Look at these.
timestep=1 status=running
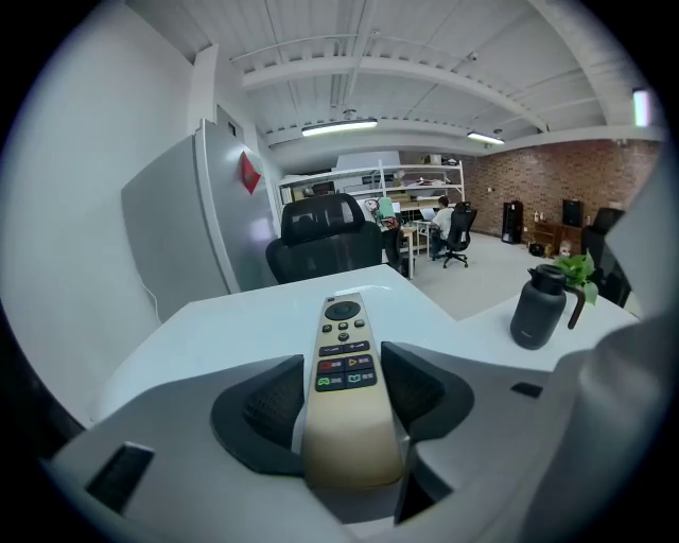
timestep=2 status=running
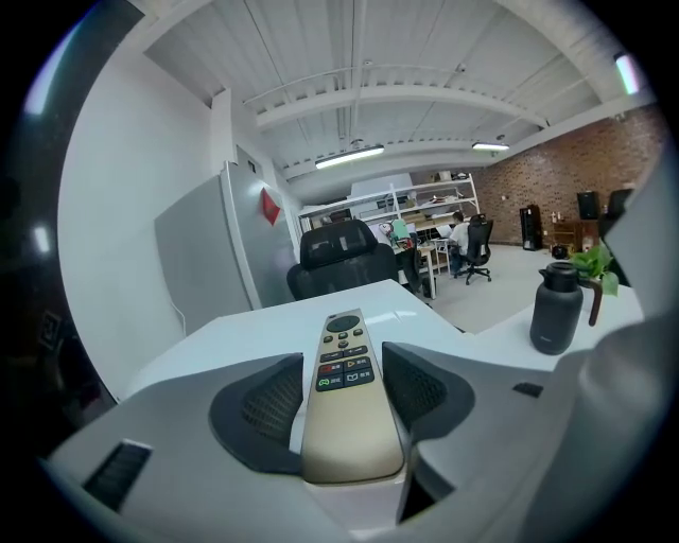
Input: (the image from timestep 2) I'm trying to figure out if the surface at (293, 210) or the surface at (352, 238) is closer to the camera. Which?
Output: surface at (352, 238)
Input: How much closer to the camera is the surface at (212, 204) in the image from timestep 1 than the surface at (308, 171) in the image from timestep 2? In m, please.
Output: 2.65
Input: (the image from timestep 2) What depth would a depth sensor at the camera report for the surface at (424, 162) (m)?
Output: 3.11
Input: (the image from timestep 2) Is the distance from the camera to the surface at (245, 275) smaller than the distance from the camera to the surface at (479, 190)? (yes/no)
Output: yes
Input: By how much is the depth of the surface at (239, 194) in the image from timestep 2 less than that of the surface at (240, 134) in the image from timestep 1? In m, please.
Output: 0.55
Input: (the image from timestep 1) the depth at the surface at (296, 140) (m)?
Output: 2.75
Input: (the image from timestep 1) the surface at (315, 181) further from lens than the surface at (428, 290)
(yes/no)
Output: yes
